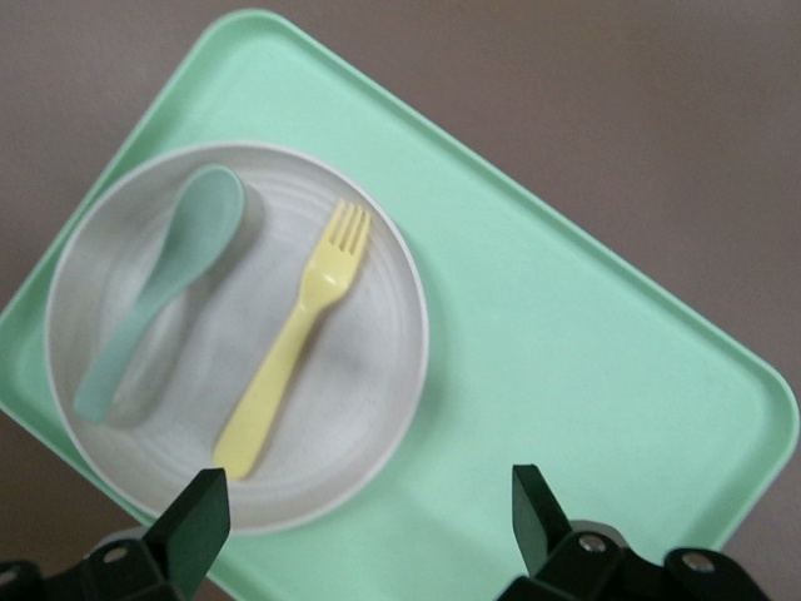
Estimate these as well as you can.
nearest to the jaws — the small pale yellow plastic fork or the plate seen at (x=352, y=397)?
[a] the plate
[b] the small pale yellow plastic fork
Answer: [a]
to reach the tray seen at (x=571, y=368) do the jaws go right?
[a] No
[b] Yes
Answer: [b]
how far is the tray in front of gripper along the direction its pointing
[a] 44 mm
[b] 201 mm
[c] 94 mm
[d] 21 mm
Answer: [c]
on the wrist cam picture how far up or down is the tray from where the fingers aim
Answer: 14 mm up
